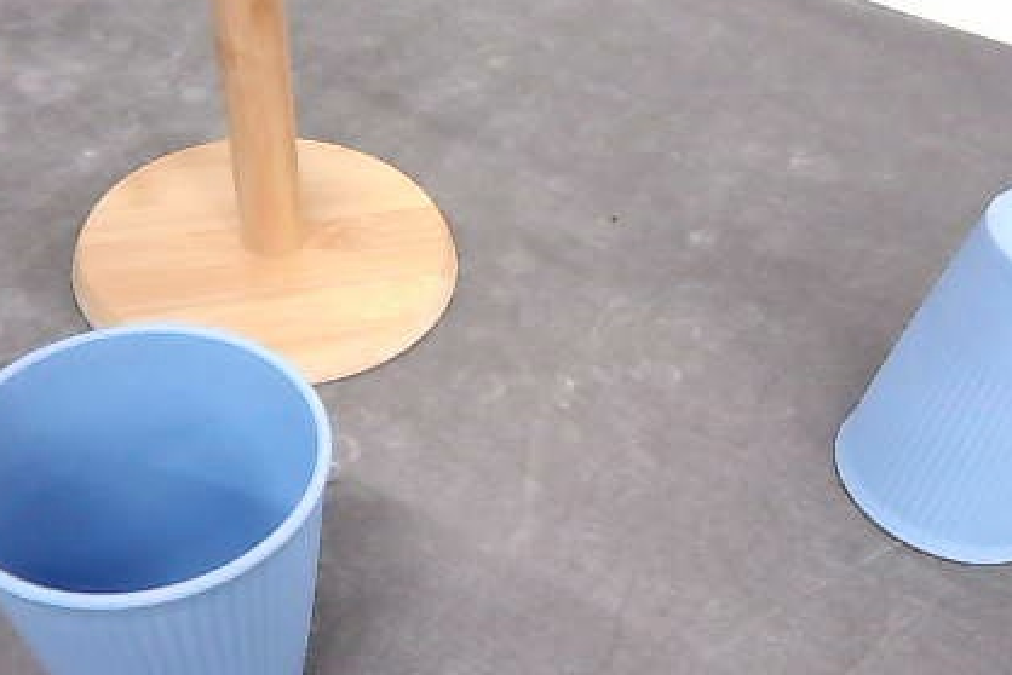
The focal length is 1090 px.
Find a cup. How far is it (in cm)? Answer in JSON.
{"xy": [124, 482], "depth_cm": 29.3}
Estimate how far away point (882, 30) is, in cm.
63.5
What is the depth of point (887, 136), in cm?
56.1
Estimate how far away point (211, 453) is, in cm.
29.3
